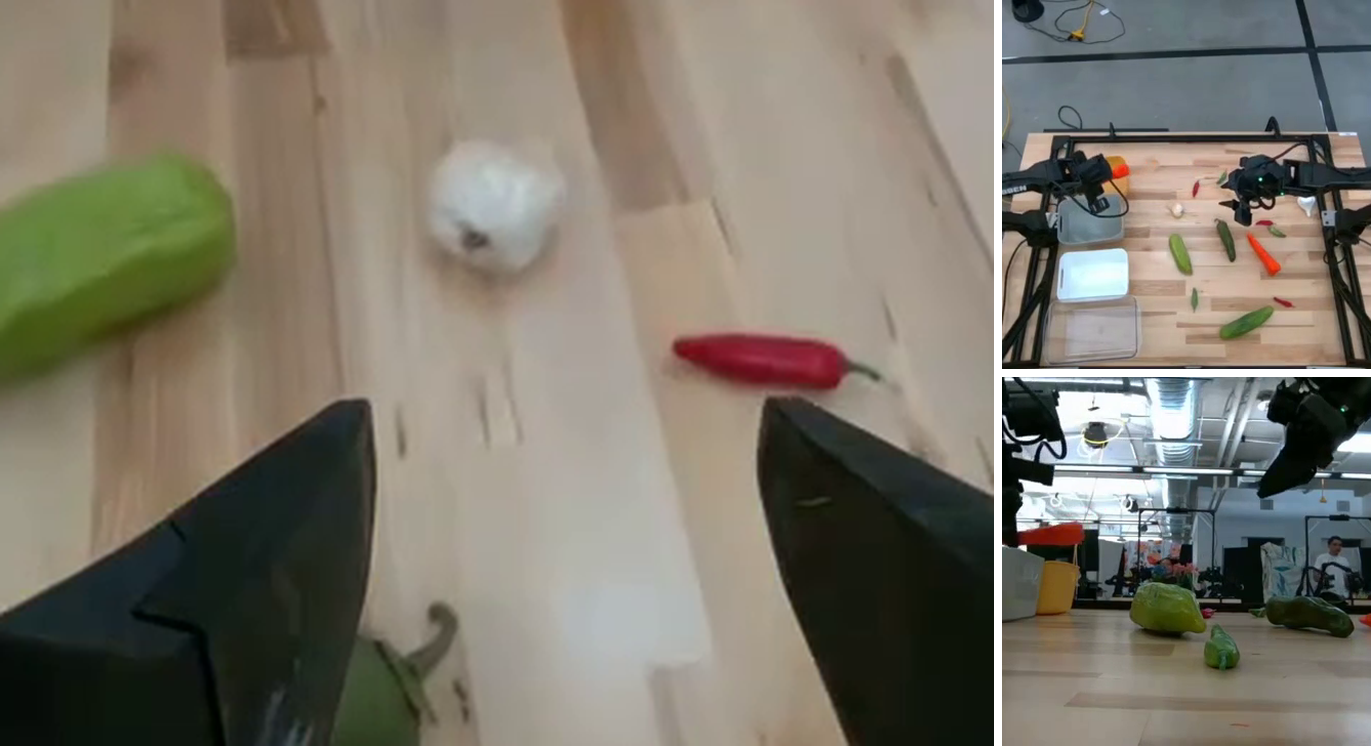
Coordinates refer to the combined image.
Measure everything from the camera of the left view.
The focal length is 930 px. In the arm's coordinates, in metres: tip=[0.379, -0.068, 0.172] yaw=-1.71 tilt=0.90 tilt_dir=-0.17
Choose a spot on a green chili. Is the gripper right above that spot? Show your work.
Green chili: at (378, 701)
Going straight down, the gripper lands at: (499, 669)
Gap right in the picture ≈ -0.031 m
Gap up in the picture ≈ -0.012 m
Picture right, in the arm's axes = (cos(yaw), sin(yaw)) = (cos(-1.71), sin(-1.71)) = (-0.139, -0.990)
Picture up, in the arm's axes = (-sin(yaw), cos(yaw)) = (0.990, -0.139)
Move = gap right × picture right + gap up × picture up = -0.031 × (-0.139, -0.990) + (-0.012) × (0.990, -0.139) = (-0.008, 0.032) m
Target = tip + move = (0.379, -0.068) + (-0.008, 0.032) = (0.371, -0.036) m
Distance to move = √((-0.008)² + 0.032²) = 0.033 m
Lined up (within 0.02 m)? 0.033 ≥ 0.02, so no
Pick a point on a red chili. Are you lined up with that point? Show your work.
Red chili: at (772, 361)
Going straight down, the gripper lands at: (499, 669)
Gap right in the picture ≈ 0.087 m
Gap up in the picture ≈ 0.089 m
Picture right, in the arm's axes = (cos(yaw), sin(yaw)) = (cos(-1.71), sin(-1.71)) = (-0.139, -0.990)
Picture up, in the arm's axes = (-sin(yaw), cos(yaw)) = (0.990, -0.139)
Move = gap right × picture right + gap up × picture up = 0.087 × (-0.139, -0.990) + 0.089 × (0.990, -0.139) = (0.076, -0.099) m
Target = tip + move = (0.379, -0.068) + (0.076, -0.099) = (0.455, -0.167) m
Distance to move = √(0.076² + (-0.099)²) = 0.125 m
Lined up (within 0.02 m)? 0.125 ≥ 0.02, so no
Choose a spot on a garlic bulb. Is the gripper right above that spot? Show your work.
Garlic bulb: at (494, 203)
Going straight down, the gripper lands at: (499, 669)
Gap right in the picture ≈ -0.002 m
Gap up in the picture ≈ 0.127 m
Picture right, in the arm's axes = (cos(yaw), sin(yaw)) = (cos(-1.71), sin(-1.71)) = (-0.139, -0.990)
Picture up, in the arm's axes = (-sin(yaw), cos(yaw)) = (0.990, -0.139)
Move = gap right × picture right + gap up × picture up = -0.002 × (-0.139, -0.990) + 0.127 × (0.990, -0.139) = (0.126, -0.016) m
Target = tip + move = (0.379, -0.068) + (0.126, -0.016) = (0.505, -0.084) m
Distance to move = √(0.126² + (-0.016)²) = 0.127 m
Lined up (within 0.02 m)? 0.127 ≥ 0.02, so no
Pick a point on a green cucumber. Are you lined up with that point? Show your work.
Green cucumber: at (26, 281)
Going straight down, the gripper lands at: (499, 669)
Gap right in the picture ≈ -0.135 m
Gap up in the picture ≈ 0.094 m
Picture right, in the arm's axes = (cos(yaw), sin(yaw)) = (cos(-1.71), sin(-1.71)) = (-0.139, -0.990)
Picture up, in the arm's axes = (-sin(yaw), cos(yaw)) = (0.990, -0.139)
Move = gap right × picture right + gap up × picture up = -0.135 × (-0.139, -0.990) + 0.094 × (0.990, -0.139) = (0.112, 0.121) m
Target = tip + move = (0.379, -0.068) + (0.112, 0.121) = (0.491, 0.053) m
Distance to move = √(0.112² + 0.121²) = 0.165 m
Lined up (within 0.02 m)? 0.165 ≥ 0.02, so no
